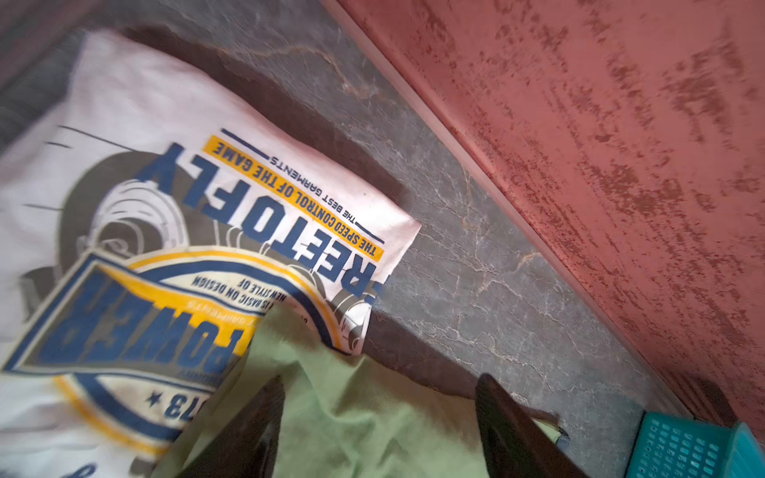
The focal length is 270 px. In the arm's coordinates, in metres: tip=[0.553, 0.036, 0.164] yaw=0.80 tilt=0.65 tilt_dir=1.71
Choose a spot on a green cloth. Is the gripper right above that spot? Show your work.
Green cloth: pixel (365, 424)
Going straight down, the gripper lands at: (307, 314)
Gap right in the picture ≈ 0.038 m
Gap up in the picture ≈ -0.073 m
Picture right, in the arm's axes = (cos(yaw), sin(yaw)) = (cos(0.80), sin(0.80)) = (0.697, 0.717)
Picture up, in the arm's axes = (-sin(yaw), cos(yaw)) = (-0.717, 0.697)
Move = gap right × picture right + gap up × picture up = 0.038 × (0.697, 0.717) + (-0.073) × (-0.717, 0.697) = (0.079, -0.024) m
Goal = tip + move = (0.553, 0.036) + (0.079, -0.024) = (0.632, 0.012) m
Distance to move = √(0.079² + (-0.024)²) = 0.083 m
Lined up (within 0.02 m)? 0.083 ≥ 0.02, so no
